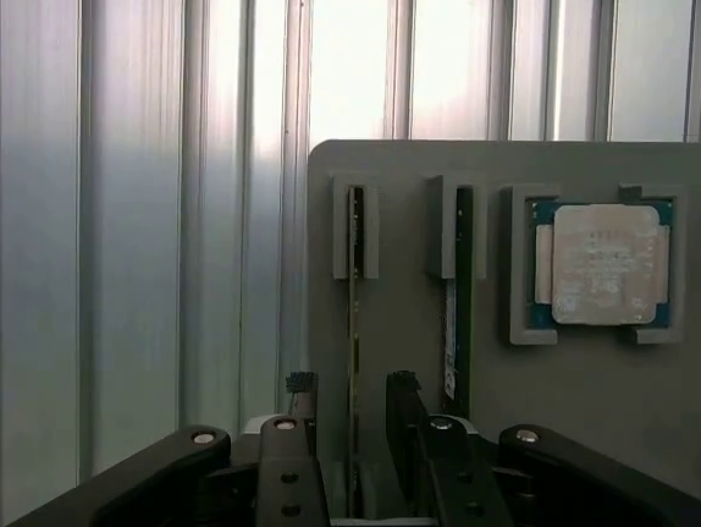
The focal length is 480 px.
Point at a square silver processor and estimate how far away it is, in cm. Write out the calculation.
Position in the image: (611, 275)
Edges: (609, 204), (609, 324)
Size in the image = 324 - 204 = 120 px
Real size ≈ 4.3 cm
Distance = focal length * real size / size in the image = 480 * 4.3 / 120 = 17.2 cm
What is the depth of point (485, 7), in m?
0.188
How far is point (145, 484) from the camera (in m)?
0.082
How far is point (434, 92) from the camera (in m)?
0.189
